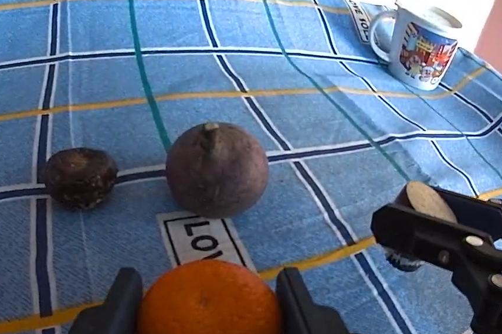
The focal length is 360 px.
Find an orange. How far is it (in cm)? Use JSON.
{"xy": [210, 323], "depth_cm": 9.4}
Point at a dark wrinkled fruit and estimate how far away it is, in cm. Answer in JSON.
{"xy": [79, 177], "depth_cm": 16.4}
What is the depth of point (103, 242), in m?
0.162
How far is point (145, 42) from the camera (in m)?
0.314
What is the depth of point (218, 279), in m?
0.104
